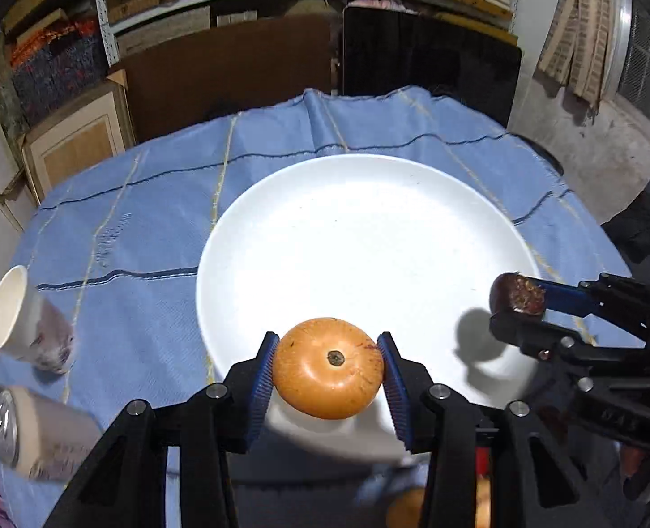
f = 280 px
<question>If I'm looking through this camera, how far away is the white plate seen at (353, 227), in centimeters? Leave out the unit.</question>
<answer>24.1</answer>
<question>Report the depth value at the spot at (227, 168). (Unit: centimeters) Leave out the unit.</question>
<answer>30.9</answer>
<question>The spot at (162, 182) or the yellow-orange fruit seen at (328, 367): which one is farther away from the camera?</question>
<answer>spot at (162, 182)</answer>
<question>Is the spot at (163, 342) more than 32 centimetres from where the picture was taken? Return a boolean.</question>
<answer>false</answer>
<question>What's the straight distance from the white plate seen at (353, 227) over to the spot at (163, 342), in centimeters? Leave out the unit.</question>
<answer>18.6</answer>
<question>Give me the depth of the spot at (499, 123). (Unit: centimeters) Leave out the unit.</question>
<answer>115.6</answer>
